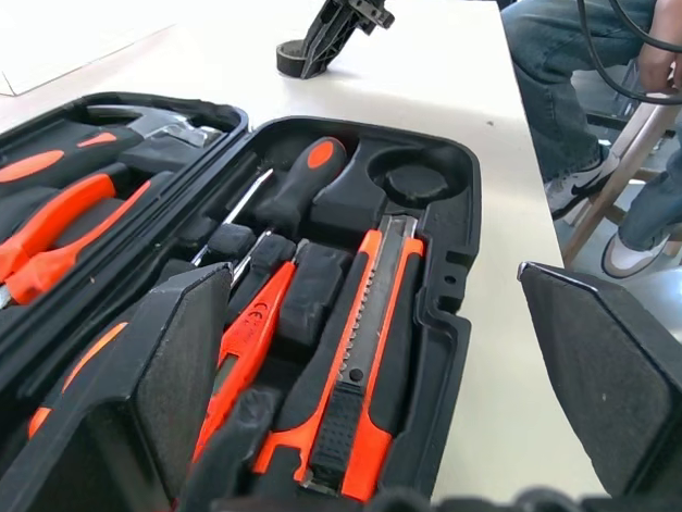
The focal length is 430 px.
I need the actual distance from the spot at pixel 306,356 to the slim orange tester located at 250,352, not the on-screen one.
2.3 cm
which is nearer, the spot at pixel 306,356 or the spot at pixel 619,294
the spot at pixel 619,294
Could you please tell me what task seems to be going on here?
Possibly picking tools from, or placing them in, a tool case.
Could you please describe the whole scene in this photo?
An open black tool case lies on a pale tabletop, holding orange and black hand tools such as a utility knife, a screwdriver and a hammer, with dark gripper fingers in the foreground. Farther back on the table, a roll of black tape sits beside another dark gripper-like device. At the upper right, the legs of people in jeans and sneakers can be seen beyond the table.
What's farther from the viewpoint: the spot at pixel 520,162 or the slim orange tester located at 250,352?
the spot at pixel 520,162
